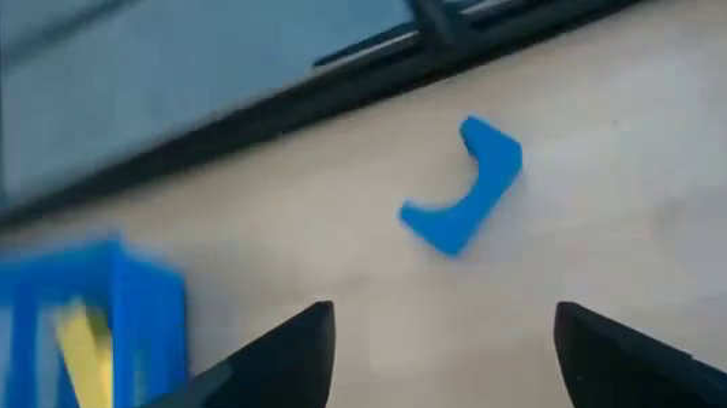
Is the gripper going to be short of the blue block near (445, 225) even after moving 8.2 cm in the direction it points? yes
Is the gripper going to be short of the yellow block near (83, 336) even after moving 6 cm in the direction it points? yes
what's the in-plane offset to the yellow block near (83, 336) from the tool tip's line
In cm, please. left 21.6 cm / down 9.2 cm
